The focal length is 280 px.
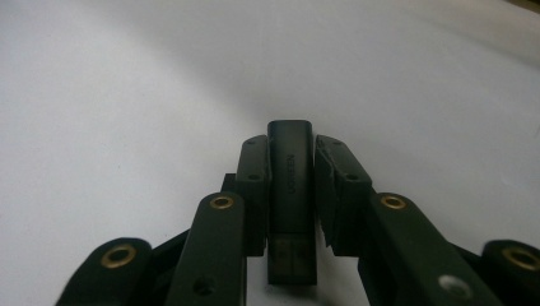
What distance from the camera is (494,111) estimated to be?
0.402ft

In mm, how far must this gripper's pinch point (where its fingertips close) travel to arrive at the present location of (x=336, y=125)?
30

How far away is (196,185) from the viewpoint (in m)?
0.113

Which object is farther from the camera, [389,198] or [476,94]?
[476,94]

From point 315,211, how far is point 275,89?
0.066 meters

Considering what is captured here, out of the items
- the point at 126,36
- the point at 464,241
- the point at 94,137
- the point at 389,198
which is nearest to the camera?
the point at 389,198

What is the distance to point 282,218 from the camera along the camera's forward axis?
8.8cm

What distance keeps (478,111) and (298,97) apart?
8.0 cm

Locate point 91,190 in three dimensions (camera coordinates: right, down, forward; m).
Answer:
(-0.074, 0.016, 0.114)

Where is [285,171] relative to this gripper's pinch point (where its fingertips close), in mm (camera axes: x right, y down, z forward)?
(-3, 0, -18)

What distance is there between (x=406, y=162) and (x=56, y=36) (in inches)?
7.80

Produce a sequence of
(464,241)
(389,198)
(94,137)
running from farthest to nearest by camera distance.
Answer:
1. (94,137)
2. (464,241)
3. (389,198)

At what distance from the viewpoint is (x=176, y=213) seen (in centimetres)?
10.8

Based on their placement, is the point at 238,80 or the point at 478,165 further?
the point at 238,80

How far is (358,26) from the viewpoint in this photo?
0.499ft

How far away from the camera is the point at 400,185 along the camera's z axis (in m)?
0.109

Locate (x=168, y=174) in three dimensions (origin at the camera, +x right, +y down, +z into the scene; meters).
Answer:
(-0.042, 0.009, 0.116)

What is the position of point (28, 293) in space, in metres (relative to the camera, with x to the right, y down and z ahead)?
(-0.085, 0.050, 0.097)

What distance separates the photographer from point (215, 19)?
16.0 centimetres

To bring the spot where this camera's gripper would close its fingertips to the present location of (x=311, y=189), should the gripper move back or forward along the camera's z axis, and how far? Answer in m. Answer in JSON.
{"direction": "back", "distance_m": 0.020}

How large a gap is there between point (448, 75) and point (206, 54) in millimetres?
122

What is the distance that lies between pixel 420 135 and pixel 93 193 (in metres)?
0.140

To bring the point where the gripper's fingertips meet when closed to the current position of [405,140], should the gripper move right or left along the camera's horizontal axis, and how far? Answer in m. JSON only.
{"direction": "right", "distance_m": 0.049}

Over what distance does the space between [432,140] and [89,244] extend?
0.472 ft

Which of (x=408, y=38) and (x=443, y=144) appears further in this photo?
(x=408, y=38)

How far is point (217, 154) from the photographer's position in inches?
4.69

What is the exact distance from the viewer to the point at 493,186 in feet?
0.351
